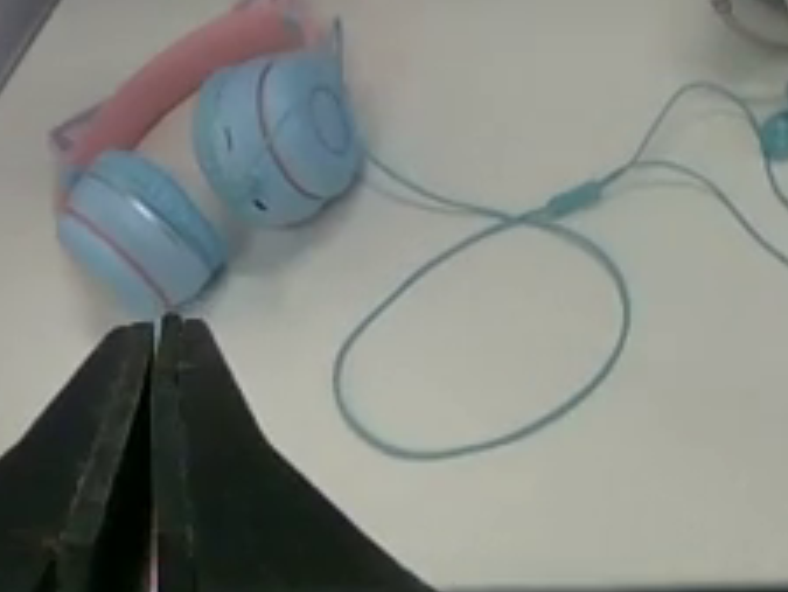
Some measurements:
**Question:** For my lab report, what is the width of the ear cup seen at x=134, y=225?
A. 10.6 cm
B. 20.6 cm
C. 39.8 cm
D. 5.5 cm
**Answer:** D. 5.5 cm

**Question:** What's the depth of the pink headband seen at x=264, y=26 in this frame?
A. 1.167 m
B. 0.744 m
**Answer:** B. 0.744 m

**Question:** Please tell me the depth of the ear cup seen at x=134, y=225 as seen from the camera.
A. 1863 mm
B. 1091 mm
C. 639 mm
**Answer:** C. 639 mm

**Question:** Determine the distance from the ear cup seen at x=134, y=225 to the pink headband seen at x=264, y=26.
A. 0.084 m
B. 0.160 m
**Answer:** B. 0.160 m

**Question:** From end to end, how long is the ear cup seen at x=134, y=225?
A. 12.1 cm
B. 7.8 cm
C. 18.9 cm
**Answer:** B. 7.8 cm

